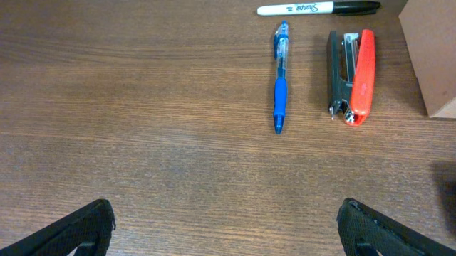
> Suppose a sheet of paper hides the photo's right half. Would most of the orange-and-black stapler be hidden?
yes
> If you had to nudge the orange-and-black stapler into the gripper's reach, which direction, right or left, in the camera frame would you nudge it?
left
